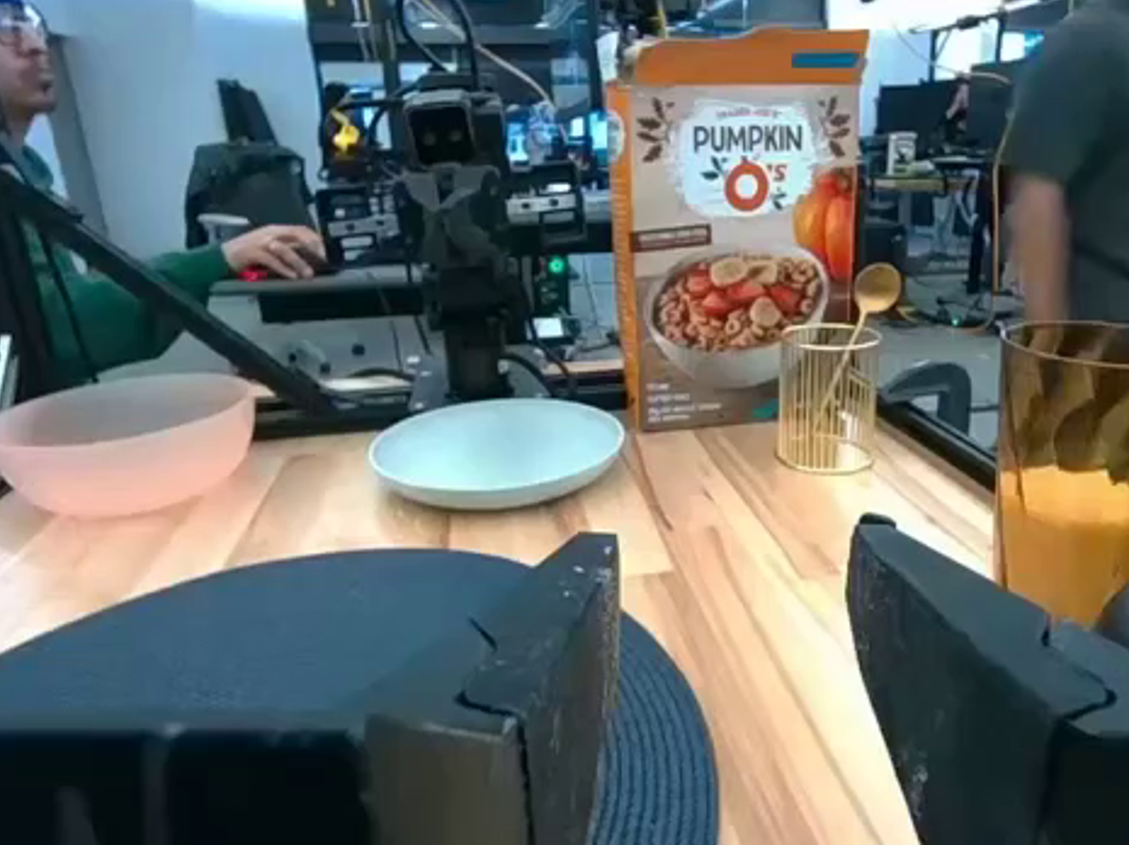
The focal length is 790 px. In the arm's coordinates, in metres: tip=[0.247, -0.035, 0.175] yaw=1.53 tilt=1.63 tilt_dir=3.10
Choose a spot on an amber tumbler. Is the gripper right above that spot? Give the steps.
Amber tumbler: at (1103, 382)
Spot straight below the gripper: below the picture
Gap right in the picture ≈ 0.177 m
Gap up in the picture ≈ 0.225 m
Picture right, in the arm's axes = (cos(yaw), sin(yaw)) = (cos(1.53), sin(1.53)) = (0.041, 0.999)
Picture up, in the arm's axes = (-sin(yaw), cos(yaw)) = (-0.999, 0.041)
Move = gap right × picture right + gap up × picture up = 0.177 × (0.041, 0.999) + 0.225 × (-0.999, 0.041) = (-0.218, 0.186) m
New position = tip + move = (0.247, -0.035) + (-0.218, 0.186) = (0.029, 0.151) m
Distance to move = √((-0.218)² + 0.186²) = 0.287 m
Lined up (within 0.02 m)? 0.287 ≥ 0.02, so no
